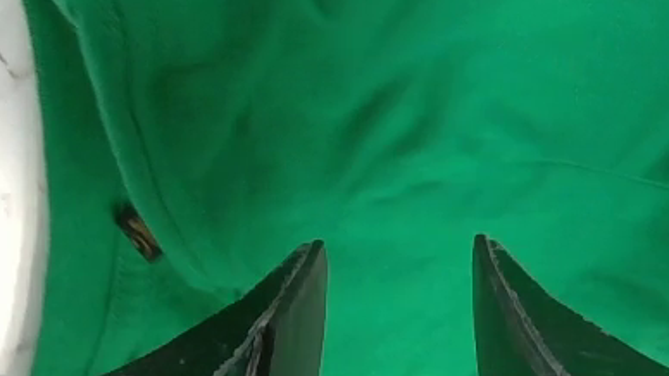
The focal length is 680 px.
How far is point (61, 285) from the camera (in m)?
0.16
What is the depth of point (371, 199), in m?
0.19
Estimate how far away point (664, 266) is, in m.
0.28
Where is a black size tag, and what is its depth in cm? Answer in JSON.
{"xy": [130, 221], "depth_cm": 15.9}
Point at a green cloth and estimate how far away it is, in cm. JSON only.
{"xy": [659, 109], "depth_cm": 23.8}
